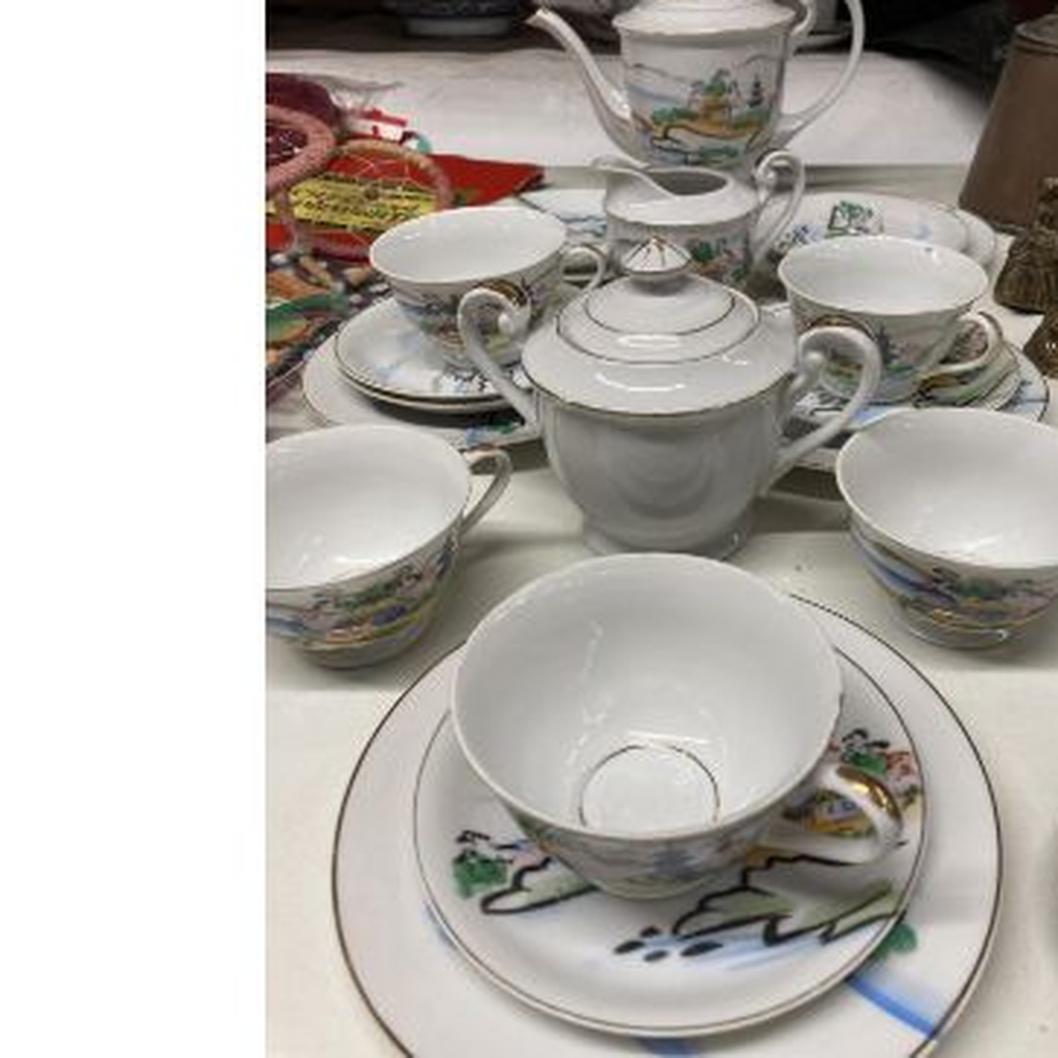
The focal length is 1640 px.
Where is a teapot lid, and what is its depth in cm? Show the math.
Location: (660, 342)
Edge pixels: (526, 348), (794, 336)
Size in pixels = √((794 - 526)² + (348 - 336)²) = 268 px
True size ≈ 9.0 cm
Depth = focal length × true size / size in pixels = 1640 × 9.0 / 268 = 55.1 cm
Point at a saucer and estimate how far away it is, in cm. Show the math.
Location: (683, 934)
Edge pixels: (438, 916), (910, 881)
Size in pixels = √((910 - 438)² + (916 - 881)²) = 473 px
True size ≈ 12.8 cm
Depth = focal length × true size / size in pixels = 1640 × 12.8 / 473 = 44.4 cm
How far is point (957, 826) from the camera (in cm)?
46.5
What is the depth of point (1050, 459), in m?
0.601
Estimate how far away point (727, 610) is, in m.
0.505
